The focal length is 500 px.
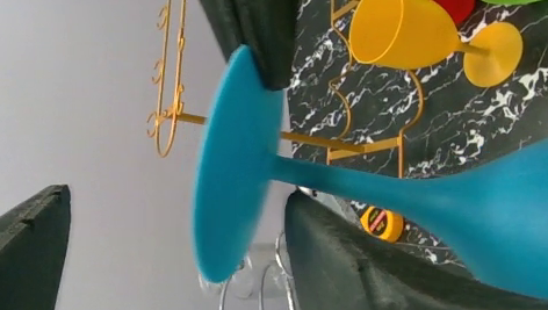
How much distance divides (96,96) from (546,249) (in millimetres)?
810

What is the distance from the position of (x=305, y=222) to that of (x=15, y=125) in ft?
2.442

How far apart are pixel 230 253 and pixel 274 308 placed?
2.462ft

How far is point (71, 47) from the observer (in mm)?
839

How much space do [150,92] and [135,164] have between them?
14.5 cm

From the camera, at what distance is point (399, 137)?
733mm

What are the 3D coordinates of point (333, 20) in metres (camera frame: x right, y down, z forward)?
(0.102, -0.239, 0.914)

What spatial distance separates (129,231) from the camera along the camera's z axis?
2.555ft

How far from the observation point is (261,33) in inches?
5.10

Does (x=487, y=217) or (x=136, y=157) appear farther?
(x=136, y=157)

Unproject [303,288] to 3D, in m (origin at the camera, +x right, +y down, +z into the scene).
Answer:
(0.007, 0.033, 0.129)

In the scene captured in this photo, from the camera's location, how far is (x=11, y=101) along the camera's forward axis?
0.748m

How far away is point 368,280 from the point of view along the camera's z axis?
88 mm

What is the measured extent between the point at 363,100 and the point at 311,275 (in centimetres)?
71.5

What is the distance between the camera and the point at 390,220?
708mm

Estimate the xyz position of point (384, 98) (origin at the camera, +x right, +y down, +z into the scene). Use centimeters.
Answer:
(15.8, -8.4, 77.4)

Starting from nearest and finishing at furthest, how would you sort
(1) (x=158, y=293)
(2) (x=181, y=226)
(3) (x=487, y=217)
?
(3) (x=487, y=217) < (1) (x=158, y=293) < (2) (x=181, y=226)

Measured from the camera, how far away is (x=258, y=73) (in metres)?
0.138

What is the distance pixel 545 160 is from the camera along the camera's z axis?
0.426ft

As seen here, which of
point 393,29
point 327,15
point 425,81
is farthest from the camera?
point 327,15

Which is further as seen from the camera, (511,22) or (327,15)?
(327,15)

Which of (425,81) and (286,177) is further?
(425,81)

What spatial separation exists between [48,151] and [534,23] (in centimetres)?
66.9
